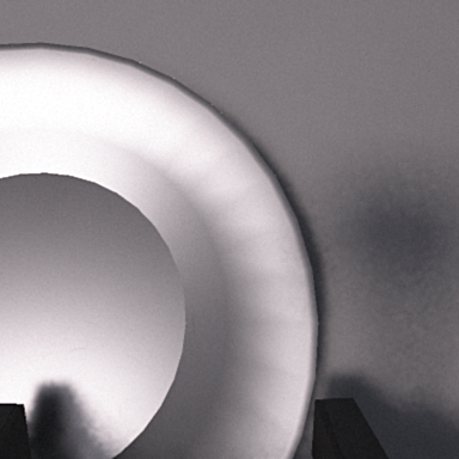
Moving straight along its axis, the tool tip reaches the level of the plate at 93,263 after 43 mm.
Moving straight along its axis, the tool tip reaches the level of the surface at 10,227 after 50 mm.
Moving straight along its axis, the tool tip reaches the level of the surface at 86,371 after 24 mm.
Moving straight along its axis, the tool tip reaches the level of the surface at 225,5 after 106 mm.
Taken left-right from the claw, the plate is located 29 mm left.
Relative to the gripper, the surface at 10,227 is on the left.
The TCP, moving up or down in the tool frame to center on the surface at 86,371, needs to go 4 mm up.
